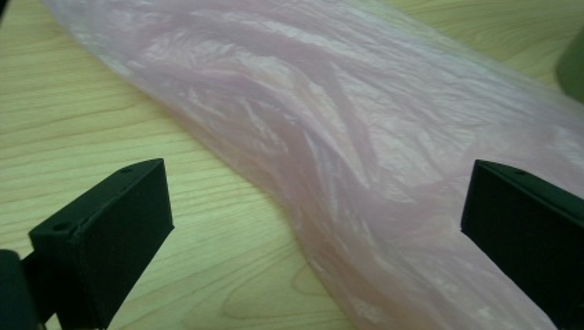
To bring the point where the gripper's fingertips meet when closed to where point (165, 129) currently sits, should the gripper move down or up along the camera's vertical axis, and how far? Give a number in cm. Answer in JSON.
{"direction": "up", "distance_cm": 2.8}

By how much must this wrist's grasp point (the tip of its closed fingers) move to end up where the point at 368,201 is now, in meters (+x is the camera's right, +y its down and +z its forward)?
(0.029, 0.011, 0.039)

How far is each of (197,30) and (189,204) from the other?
6.20 inches

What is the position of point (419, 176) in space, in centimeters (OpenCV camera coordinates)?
(7.0, 0.6, 16.4)

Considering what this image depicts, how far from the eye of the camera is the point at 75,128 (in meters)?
0.166

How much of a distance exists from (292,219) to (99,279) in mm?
92

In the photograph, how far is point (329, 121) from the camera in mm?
185

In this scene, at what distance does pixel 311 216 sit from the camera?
0.145 m

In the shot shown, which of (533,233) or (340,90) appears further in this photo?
(340,90)

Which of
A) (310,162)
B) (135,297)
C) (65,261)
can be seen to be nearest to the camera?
(65,261)

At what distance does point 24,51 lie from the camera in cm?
20.4

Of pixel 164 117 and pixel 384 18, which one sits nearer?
pixel 164 117

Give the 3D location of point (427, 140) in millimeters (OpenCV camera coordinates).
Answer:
(82, -15, 181)

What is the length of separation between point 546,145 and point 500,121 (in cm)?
2.9

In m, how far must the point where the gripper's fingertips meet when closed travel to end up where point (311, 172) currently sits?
0.047

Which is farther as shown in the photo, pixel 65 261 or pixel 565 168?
pixel 565 168

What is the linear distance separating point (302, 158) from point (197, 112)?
70 mm

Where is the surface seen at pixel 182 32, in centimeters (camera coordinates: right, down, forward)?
(-8.5, -10.4, 23.2)

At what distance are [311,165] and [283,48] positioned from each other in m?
0.113

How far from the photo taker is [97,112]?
0.175 meters

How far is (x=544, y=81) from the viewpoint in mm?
229

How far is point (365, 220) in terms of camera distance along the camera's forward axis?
0.145 m

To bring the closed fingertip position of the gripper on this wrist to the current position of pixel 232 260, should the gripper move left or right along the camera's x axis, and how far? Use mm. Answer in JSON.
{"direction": "left", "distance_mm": 35}

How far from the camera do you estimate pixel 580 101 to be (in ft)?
0.699

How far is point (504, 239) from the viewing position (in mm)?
76

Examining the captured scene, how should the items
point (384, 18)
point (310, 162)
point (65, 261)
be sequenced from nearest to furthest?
point (65, 261)
point (310, 162)
point (384, 18)

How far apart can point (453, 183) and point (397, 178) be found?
0.104 feet
